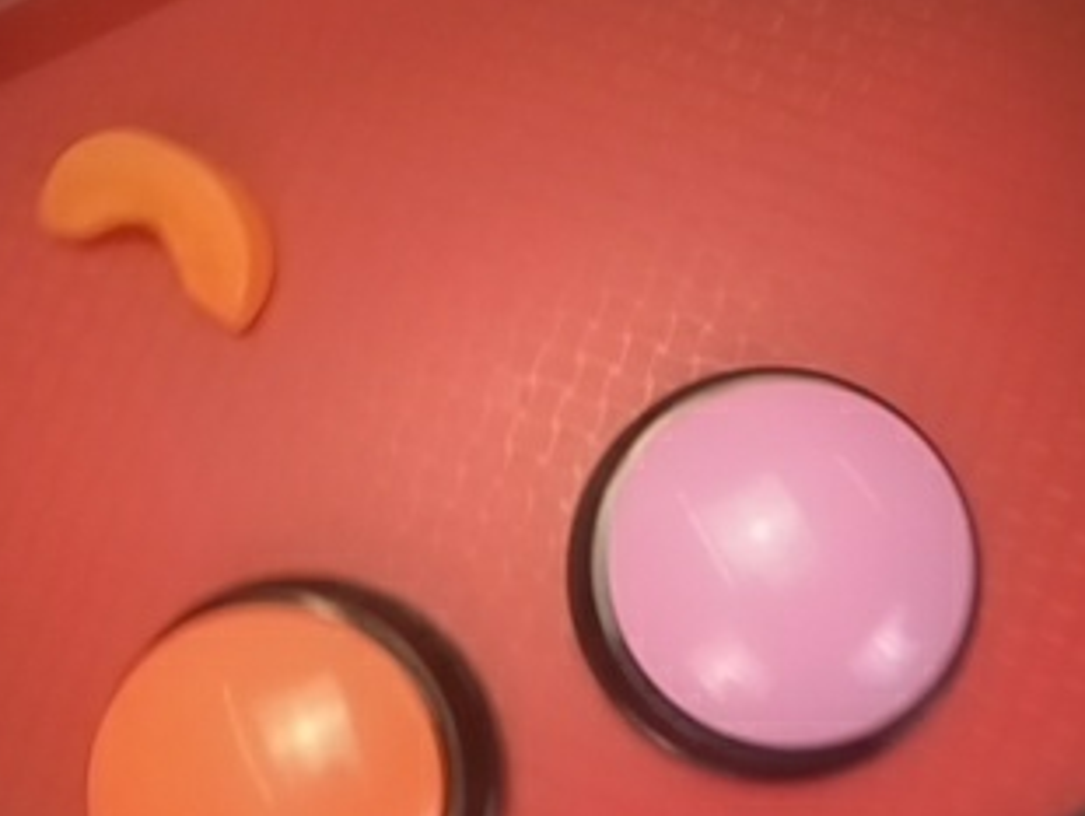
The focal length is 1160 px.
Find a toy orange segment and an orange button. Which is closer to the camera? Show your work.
Toy orange segment: at (117, 183), depth ≈ 26.4 cm
Orange button: at (271, 747), depth ≈ 22.8 cm
Compare the depths: 22.8 < 26.4
Closer: orange button
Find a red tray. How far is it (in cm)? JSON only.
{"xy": [638, 61], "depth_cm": 27.3}
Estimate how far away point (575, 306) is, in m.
0.27
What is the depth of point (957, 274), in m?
0.27
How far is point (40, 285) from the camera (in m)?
0.27
